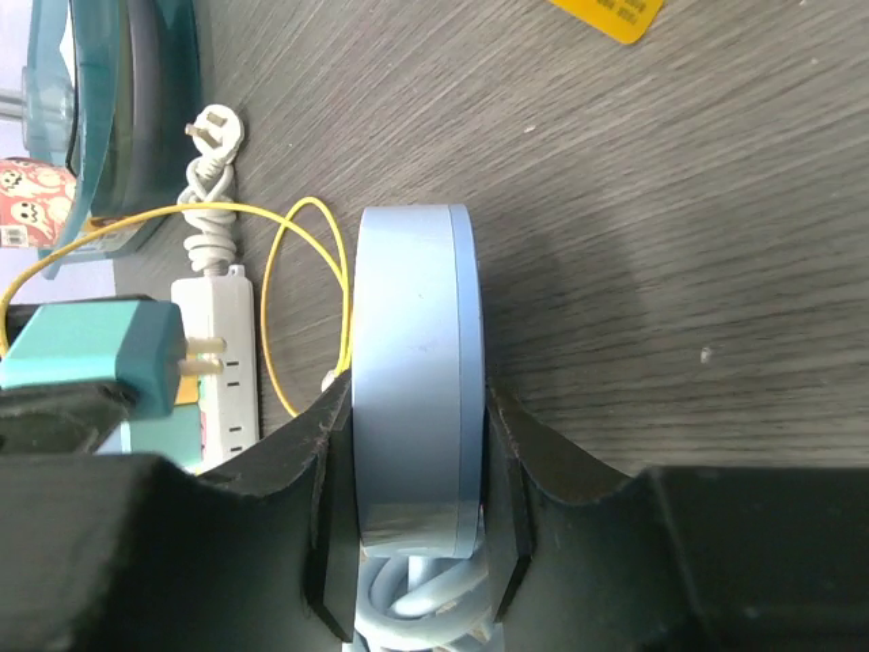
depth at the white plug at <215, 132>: 0.339 m.
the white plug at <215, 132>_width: 0.032 m.
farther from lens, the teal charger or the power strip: The power strip.
